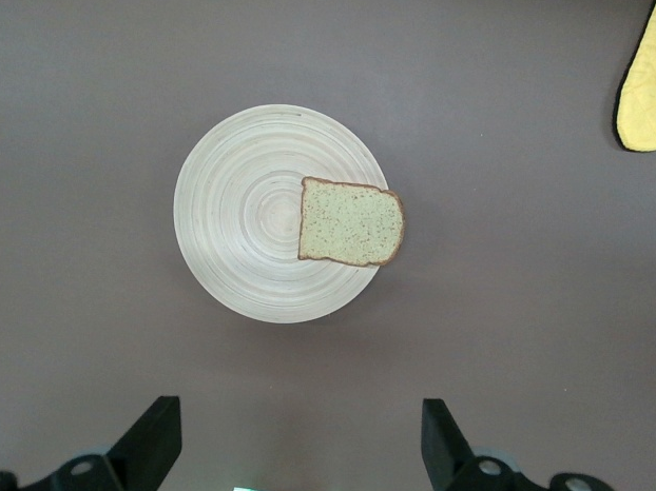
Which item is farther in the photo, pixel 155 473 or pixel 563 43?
pixel 563 43

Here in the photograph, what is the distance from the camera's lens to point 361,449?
648 millimetres

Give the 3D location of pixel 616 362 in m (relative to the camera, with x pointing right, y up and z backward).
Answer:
(0.439, -0.179, -0.612)

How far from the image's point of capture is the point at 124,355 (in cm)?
63.5

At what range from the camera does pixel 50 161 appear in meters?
0.591

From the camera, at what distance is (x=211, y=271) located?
1.920 feet

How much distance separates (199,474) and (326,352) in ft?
0.993

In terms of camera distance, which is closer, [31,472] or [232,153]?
[232,153]

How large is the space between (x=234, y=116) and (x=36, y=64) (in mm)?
298

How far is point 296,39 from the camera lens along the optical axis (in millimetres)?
555

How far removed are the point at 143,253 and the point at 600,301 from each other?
68.3 cm

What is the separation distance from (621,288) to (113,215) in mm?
757

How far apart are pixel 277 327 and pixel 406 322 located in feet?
0.640

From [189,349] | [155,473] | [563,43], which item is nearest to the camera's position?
[155,473]

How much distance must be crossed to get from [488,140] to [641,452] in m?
0.550

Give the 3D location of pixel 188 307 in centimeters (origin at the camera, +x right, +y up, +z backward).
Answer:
(-21.3, -9.4, -62.1)

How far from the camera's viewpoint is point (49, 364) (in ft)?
2.104

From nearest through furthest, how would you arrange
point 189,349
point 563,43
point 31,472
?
point 563,43 → point 189,349 → point 31,472

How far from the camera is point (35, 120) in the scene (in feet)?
1.910

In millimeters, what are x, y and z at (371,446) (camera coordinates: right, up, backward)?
(70, -322, -647)

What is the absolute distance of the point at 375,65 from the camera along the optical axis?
557 millimetres

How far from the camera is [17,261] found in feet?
2.020

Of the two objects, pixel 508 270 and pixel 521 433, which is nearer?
pixel 508 270
